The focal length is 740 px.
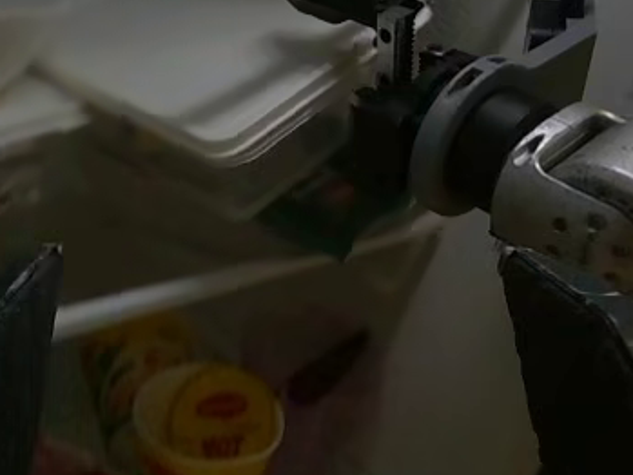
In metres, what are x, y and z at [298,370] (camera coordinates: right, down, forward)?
(-0.014, 0.094, 0.530)

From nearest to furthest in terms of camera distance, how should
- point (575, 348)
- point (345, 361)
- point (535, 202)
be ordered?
1. point (575, 348)
2. point (535, 202)
3. point (345, 361)

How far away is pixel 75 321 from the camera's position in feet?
1.05

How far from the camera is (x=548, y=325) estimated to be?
0.10 metres

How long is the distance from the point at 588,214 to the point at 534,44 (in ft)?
0.39

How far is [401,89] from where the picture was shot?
309 millimetres

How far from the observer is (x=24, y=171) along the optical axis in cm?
34.8

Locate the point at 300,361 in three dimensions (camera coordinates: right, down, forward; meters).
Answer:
(-0.013, 0.088, 0.536)

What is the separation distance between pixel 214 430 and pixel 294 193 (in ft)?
0.56

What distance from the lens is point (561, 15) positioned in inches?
13.51

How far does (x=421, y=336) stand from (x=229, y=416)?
0.492 feet

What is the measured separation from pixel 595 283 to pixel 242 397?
0.38m

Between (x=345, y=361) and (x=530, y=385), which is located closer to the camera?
(x=530, y=385)

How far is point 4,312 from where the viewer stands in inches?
3.27

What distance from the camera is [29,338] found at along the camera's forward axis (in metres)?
0.09

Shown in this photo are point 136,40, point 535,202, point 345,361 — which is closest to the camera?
point 535,202

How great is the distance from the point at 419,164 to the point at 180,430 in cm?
24.5

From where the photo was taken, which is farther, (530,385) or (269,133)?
(269,133)

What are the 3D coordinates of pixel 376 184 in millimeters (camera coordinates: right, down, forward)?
(25, -24, 327)

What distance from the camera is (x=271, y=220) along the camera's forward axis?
370 millimetres

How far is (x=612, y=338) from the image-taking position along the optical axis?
8.4 cm

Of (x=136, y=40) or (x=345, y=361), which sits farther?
(x=345, y=361)

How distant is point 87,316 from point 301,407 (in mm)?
221
